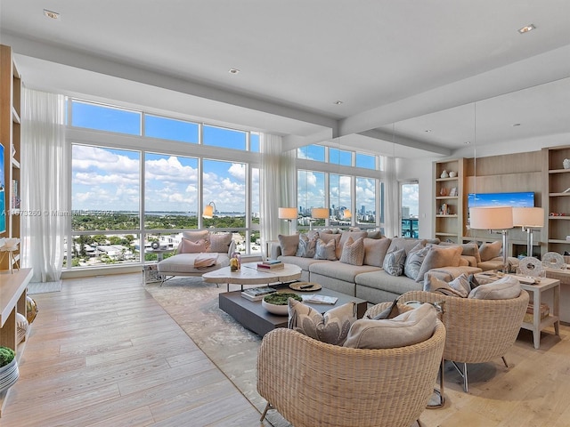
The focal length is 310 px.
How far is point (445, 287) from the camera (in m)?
2.297
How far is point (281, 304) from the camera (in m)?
2.908
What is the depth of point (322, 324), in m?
1.624
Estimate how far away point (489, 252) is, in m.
3.961
